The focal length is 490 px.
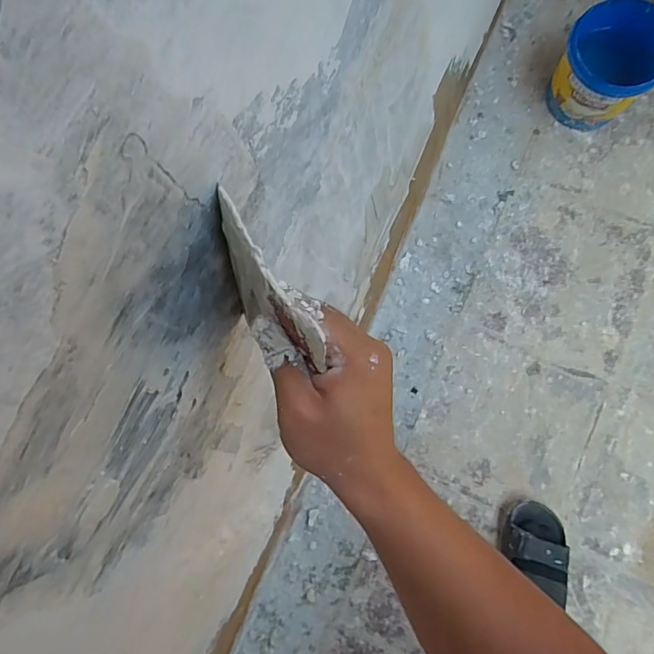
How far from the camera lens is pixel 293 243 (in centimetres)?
40.3

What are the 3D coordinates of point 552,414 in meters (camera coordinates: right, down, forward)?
(0.416, 0.160, 0.892)

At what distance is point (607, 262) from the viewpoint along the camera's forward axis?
35.81 inches

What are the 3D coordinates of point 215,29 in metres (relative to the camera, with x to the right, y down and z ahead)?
(-0.048, -0.129, 0.209)

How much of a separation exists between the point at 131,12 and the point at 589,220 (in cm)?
95.7

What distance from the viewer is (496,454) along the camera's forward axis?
902 mm

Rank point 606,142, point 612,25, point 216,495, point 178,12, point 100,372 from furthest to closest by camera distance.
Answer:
point 606,142, point 612,25, point 216,495, point 100,372, point 178,12

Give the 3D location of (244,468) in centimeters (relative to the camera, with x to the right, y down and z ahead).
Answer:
(-8.8, 15.1, 53.3)

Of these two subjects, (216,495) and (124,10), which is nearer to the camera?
(124,10)

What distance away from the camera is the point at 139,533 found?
354 mm

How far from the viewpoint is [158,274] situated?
24.5 centimetres

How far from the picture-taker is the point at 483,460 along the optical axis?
90.4cm

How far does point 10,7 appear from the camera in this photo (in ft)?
0.432

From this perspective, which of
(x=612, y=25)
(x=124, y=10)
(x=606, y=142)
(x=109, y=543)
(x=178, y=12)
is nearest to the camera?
(x=124, y=10)

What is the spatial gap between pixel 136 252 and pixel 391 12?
318 mm

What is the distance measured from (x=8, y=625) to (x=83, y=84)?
0.257m

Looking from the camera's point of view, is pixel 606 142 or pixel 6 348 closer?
pixel 6 348

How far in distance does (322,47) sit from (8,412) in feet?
0.878

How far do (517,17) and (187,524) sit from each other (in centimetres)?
110.8

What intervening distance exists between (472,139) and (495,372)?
1.526ft

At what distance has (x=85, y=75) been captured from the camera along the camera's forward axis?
0.161m

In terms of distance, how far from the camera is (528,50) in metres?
0.974
